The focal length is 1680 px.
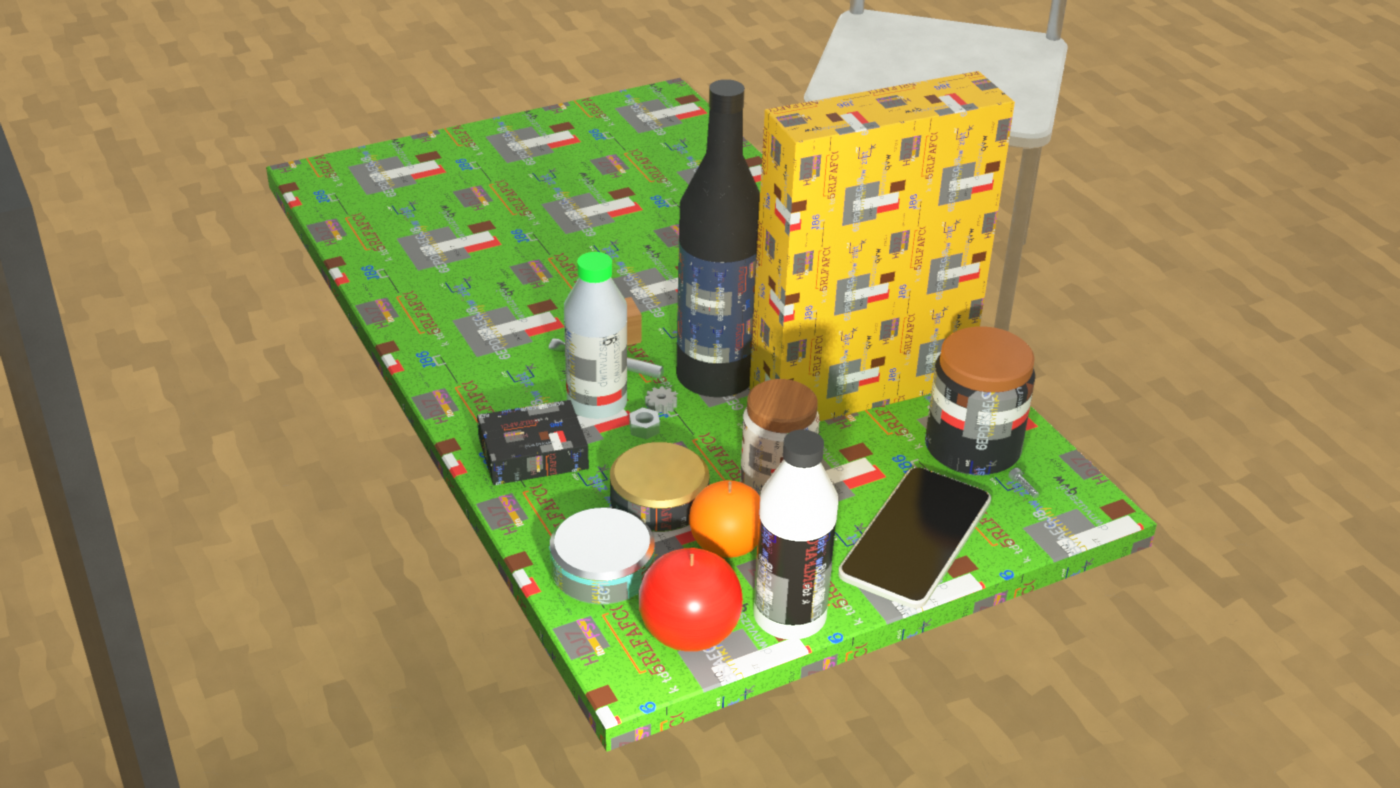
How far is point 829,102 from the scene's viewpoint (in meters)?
1.401

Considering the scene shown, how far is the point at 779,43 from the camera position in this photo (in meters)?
4.181

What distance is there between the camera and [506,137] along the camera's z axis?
194.7 cm

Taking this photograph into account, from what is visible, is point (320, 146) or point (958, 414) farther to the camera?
point (320, 146)

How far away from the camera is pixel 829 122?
54.07 inches

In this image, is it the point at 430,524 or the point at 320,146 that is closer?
the point at 430,524

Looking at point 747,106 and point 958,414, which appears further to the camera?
point 747,106

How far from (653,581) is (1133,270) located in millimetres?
2345

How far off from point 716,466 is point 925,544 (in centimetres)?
20.3

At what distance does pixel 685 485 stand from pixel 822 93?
1.711 m

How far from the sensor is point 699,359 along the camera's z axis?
1.546 m

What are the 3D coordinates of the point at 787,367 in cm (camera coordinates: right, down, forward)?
(7.7, -2.3, 148.7)

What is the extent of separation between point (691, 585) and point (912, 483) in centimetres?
28.3

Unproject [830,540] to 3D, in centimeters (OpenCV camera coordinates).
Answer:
(9.9, 11.2, 127.9)

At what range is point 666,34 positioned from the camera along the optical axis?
4.206 meters

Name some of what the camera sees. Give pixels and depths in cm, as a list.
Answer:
- gear (661, 400): 154.7 cm
- phone (915, 537): 141.0 cm

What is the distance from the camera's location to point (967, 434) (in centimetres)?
145.6

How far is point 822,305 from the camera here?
1.460 meters
